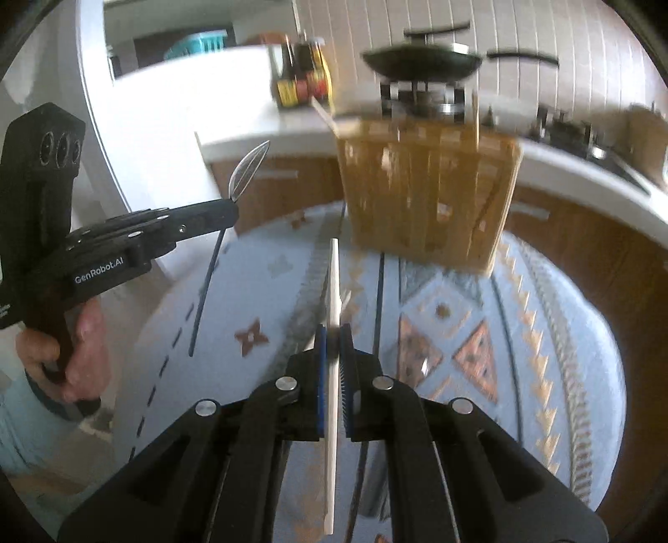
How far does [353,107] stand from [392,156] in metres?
0.485

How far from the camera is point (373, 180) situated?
0.817ft

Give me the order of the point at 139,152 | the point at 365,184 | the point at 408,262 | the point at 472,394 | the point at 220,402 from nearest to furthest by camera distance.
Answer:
1. the point at 472,394
2. the point at 220,402
3. the point at 365,184
4. the point at 408,262
5. the point at 139,152

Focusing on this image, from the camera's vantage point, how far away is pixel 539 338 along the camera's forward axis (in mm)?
189

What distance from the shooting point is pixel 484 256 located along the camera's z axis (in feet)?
0.790

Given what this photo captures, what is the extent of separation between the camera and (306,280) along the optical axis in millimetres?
300

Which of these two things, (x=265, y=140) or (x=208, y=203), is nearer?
(x=208, y=203)

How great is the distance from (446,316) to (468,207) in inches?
4.23

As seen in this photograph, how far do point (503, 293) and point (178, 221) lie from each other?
0.299 metres

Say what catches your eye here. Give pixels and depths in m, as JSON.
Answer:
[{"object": "pale blue patterned cloth", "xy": [459, 334], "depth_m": 0.217}, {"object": "wooden slatted utensil holder", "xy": [426, 196], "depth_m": 0.230}, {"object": "pale chopstick", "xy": [333, 293], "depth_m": 0.136}]

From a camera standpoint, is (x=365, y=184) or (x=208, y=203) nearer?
(x=208, y=203)

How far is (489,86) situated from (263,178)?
797mm

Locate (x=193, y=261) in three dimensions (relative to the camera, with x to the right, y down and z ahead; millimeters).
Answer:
(-378, -29, 625)

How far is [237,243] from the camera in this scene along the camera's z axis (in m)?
0.380

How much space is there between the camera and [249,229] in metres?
0.703

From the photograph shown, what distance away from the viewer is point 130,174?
39.7 cm

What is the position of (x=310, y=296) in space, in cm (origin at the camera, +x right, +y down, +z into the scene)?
(-2.5, 2.7, 28.1)

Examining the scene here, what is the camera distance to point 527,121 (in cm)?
44.1
